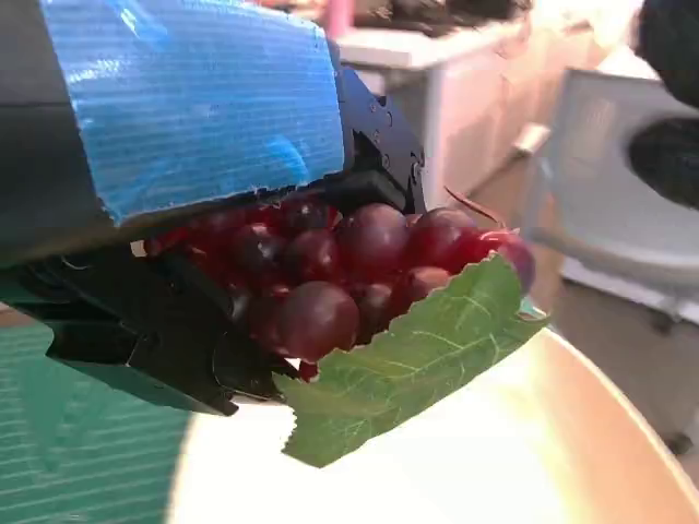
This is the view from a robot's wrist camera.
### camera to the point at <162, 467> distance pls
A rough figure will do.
The camera is 26 cm from the point at <162, 467>.

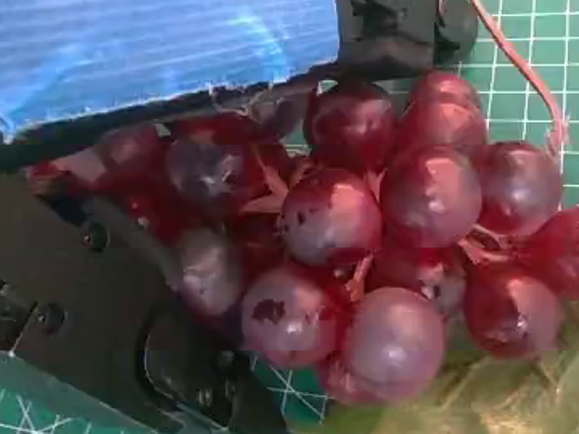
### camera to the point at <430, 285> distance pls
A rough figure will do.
The camera is 11 cm from the point at <430, 285>.

